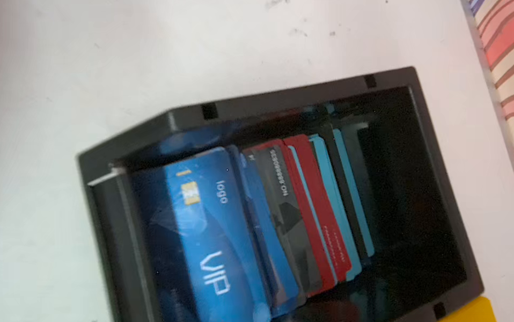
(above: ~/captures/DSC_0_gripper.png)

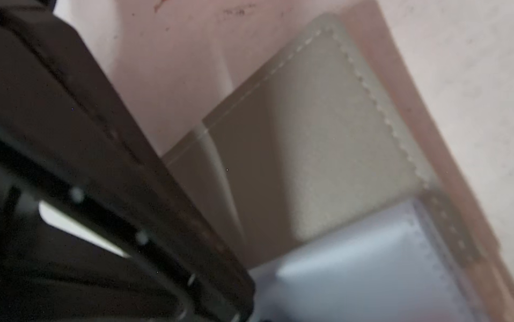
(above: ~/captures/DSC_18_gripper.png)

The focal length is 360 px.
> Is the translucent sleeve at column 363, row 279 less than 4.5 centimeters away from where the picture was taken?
No
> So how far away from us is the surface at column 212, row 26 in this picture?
Approx. 11.3 centimeters
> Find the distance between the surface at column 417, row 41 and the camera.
Approx. 7.7 centimeters
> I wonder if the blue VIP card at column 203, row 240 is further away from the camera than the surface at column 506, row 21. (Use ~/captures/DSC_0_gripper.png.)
No
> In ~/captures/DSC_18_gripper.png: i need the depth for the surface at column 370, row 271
Approx. 7.9 centimeters
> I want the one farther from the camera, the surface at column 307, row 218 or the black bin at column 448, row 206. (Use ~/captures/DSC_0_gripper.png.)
The surface at column 307, row 218
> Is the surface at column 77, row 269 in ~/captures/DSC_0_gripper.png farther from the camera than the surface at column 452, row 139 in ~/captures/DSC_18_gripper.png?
Yes
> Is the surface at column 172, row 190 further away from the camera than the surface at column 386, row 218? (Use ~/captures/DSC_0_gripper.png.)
No
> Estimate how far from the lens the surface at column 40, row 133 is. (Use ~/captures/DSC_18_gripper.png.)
Approx. 6.1 centimeters
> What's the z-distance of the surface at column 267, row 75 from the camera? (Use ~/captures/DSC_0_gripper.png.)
Approx. 25.8 centimeters
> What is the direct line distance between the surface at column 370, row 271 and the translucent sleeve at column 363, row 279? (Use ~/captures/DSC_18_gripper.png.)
Approx. 0.2 centimeters
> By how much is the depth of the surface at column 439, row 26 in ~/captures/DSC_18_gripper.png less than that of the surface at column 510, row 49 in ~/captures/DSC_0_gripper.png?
28.1 centimeters
